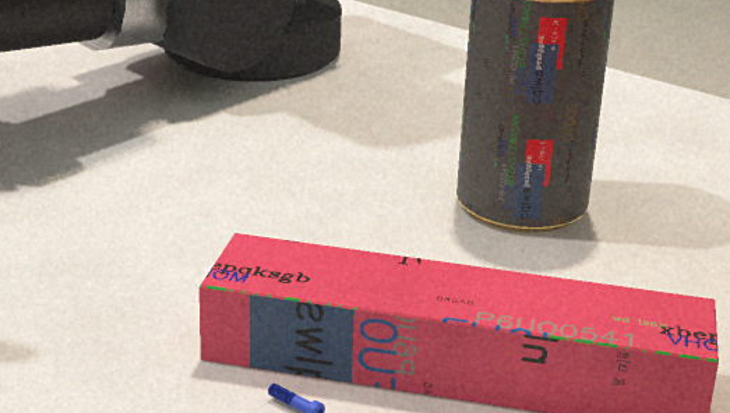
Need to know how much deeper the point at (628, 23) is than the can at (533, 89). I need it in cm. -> approx. 223.8 centimeters
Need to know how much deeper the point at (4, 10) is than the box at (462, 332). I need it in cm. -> approx. 16.1 centimeters
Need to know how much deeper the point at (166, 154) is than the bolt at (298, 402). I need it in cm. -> approx. 20.0 centimeters
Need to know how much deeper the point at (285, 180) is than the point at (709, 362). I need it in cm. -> approx. 19.5 centimeters
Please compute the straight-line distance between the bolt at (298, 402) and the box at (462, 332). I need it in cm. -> approx. 6.6 centimeters
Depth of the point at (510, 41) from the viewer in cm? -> approx. 57.2 centimeters
